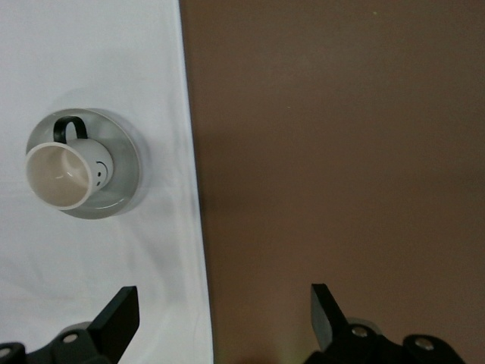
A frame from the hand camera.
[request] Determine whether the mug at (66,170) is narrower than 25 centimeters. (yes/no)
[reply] yes
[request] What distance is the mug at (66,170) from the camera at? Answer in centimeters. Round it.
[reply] 49 centimeters
